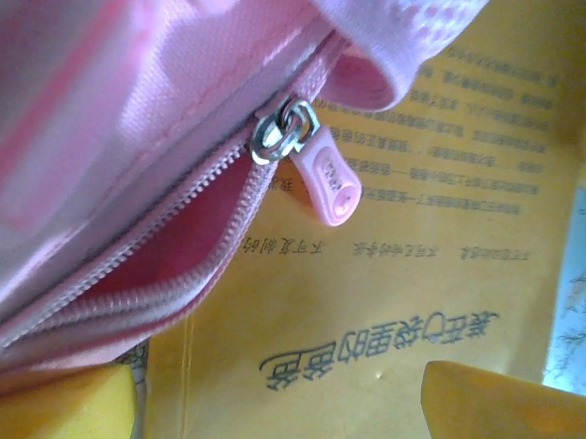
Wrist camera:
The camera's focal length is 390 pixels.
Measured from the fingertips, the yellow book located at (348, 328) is 0.040 meters away.
